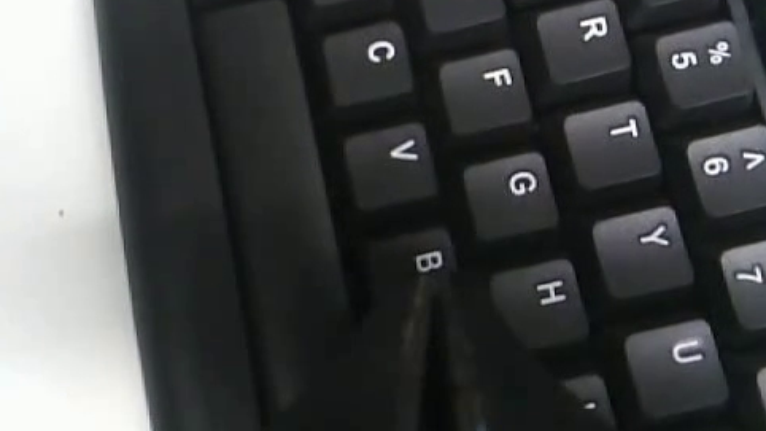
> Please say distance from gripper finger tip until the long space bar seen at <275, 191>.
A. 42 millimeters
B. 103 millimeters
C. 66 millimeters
A.
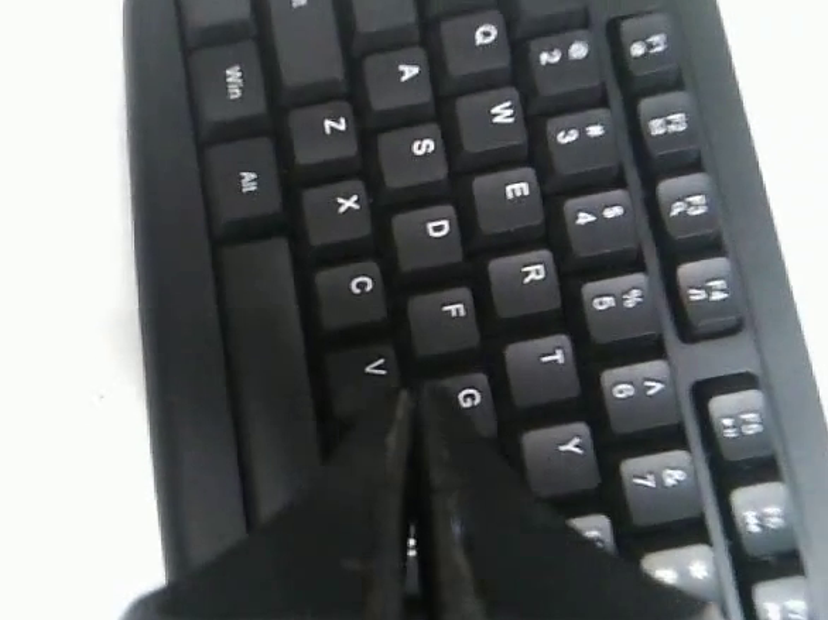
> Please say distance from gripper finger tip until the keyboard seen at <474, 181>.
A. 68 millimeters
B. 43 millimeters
A.
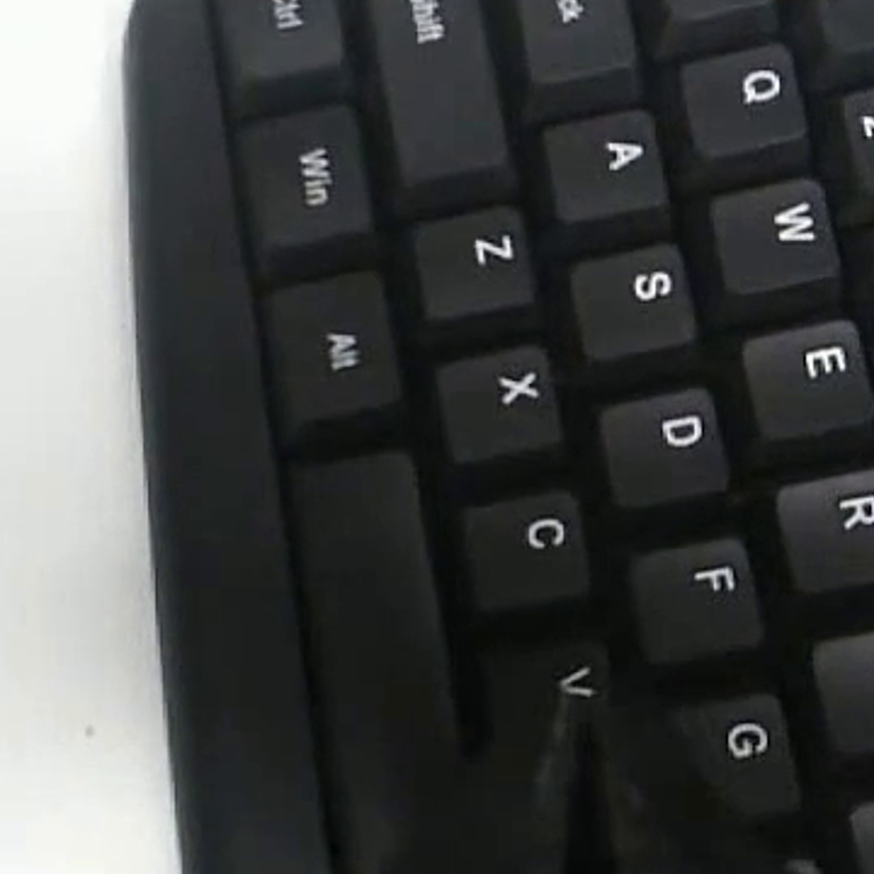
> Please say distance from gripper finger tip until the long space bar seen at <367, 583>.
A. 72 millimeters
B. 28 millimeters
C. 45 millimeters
C.
